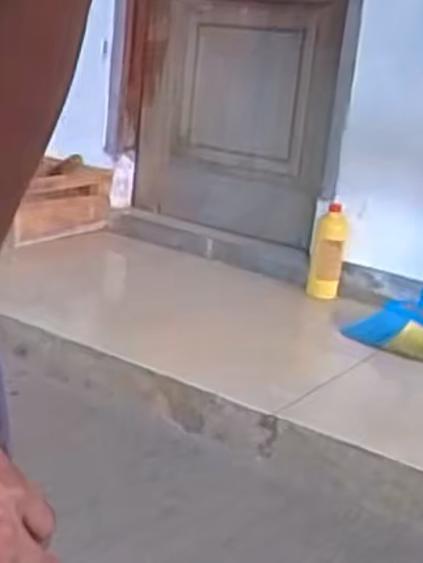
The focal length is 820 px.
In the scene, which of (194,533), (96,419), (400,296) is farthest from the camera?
(400,296)

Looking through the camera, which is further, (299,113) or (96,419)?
(299,113)

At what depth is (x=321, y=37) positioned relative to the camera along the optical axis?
7.336 feet

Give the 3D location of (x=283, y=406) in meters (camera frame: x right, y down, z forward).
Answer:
(0.188, 0.327, 2.137)

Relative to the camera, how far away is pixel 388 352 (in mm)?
1933

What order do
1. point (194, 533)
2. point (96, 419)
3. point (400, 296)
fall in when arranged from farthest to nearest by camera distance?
point (400, 296), point (96, 419), point (194, 533)

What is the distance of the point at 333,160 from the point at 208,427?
970 mm

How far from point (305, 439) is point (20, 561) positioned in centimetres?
107.6

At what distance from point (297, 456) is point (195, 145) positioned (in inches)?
53.72

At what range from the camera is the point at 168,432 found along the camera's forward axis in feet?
5.081

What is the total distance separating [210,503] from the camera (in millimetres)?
1409

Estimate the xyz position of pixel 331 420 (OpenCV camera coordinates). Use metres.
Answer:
(0.296, 0.342, 2.001)

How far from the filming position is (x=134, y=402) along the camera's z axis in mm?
1614

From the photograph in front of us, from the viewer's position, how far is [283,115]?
7.812 ft

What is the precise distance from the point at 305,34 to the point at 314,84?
5.65 inches

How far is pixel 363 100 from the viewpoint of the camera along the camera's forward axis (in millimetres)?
2100

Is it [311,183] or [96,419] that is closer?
[96,419]

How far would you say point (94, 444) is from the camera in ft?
5.208

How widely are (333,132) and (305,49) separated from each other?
282 mm

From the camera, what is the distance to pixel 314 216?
7.413ft

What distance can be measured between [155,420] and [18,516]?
119.8 cm

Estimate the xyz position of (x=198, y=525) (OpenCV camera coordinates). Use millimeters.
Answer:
(-22, 416, 1384)

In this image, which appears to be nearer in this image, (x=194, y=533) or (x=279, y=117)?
(x=194, y=533)
